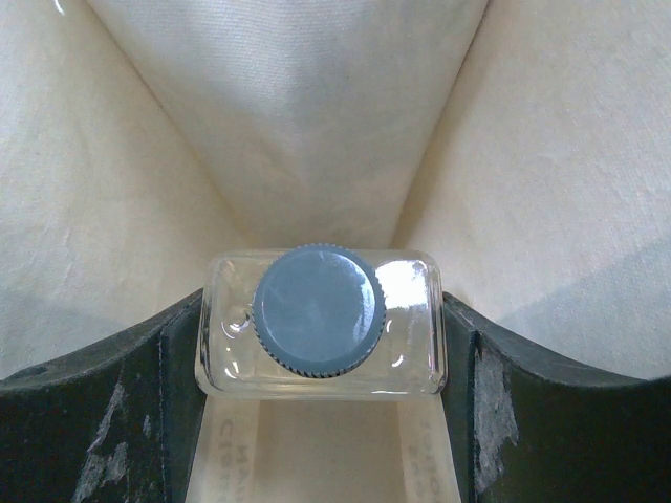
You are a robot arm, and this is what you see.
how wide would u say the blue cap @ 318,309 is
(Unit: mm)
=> The blue cap @ 318,309 is approximately 34 millimetres in width.
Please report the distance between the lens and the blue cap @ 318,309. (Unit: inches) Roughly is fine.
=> The estimated depth of the blue cap @ 318,309 from the camera is 4 inches.
